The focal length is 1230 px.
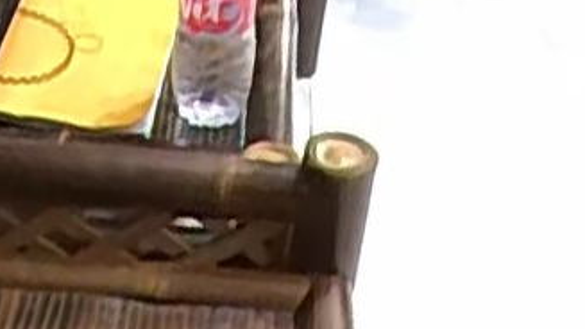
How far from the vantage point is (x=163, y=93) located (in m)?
1.380

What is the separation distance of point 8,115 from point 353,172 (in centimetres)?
41.9

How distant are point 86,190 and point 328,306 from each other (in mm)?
276

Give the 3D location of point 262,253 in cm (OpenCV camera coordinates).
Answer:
(-3.1, 9.1, 126.1)

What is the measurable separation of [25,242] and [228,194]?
9.10 inches

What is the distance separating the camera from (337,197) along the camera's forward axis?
4.013ft

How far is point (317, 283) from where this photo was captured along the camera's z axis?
1.184 metres

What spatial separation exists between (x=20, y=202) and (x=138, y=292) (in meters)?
0.155

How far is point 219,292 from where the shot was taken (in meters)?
1.241

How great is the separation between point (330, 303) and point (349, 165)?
0.135 m

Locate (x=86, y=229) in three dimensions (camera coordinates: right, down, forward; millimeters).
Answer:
(-219, 69, 1299)

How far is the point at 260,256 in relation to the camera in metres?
1.261

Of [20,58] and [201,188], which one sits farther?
[20,58]

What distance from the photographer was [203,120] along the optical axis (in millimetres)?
1413

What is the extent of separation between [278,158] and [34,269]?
10.63 inches

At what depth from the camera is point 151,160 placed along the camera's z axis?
3.978 feet

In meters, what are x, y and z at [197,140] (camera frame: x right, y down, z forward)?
(-0.109, -0.028, 1.414)

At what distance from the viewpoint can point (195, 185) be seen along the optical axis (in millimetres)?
1230

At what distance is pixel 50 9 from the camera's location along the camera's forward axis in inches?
61.18
